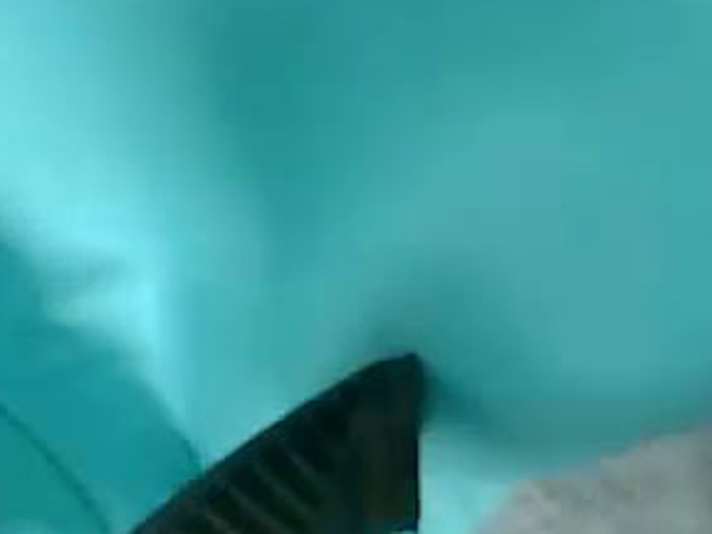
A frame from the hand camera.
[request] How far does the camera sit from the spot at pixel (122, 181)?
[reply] 15.3 centimeters.
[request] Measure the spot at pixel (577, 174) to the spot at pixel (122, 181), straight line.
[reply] 6.1 centimeters.
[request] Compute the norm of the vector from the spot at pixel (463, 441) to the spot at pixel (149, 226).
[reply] 5.2 centimeters.
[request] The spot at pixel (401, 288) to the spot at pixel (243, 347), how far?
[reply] 2.4 centimeters.
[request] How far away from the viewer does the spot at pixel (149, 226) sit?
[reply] 15.4 centimeters.
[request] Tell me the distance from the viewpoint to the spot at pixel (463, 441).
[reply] 15.3 centimeters.
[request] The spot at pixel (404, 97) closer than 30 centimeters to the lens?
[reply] Yep.
